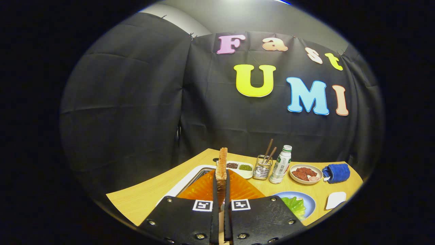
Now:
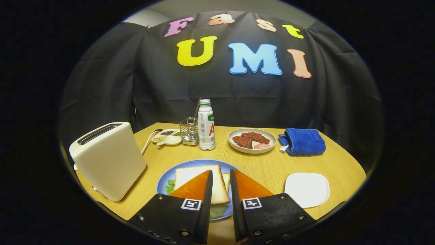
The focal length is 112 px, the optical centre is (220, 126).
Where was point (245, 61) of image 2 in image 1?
[301, 99]
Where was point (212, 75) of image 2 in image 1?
[272, 109]
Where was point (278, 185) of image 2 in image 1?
[323, 202]
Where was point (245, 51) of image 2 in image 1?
[301, 88]
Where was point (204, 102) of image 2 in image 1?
[287, 148]
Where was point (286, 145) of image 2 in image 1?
[328, 176]
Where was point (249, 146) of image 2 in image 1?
[306, 179]
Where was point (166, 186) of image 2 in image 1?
hidden
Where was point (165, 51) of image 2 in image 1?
[221, 72]
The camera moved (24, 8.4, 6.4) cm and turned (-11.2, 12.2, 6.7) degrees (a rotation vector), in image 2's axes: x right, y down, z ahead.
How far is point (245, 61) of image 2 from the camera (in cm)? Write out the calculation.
Match in image 1: (301, 99)
Lens distortion: too large to triangulate
Estimated depth: about 61.5 cm
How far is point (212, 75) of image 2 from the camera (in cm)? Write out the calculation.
Match in image 1: (272, 109)
Lens distortion: too large to triangulate
Estimated depth: about 67.7 cm
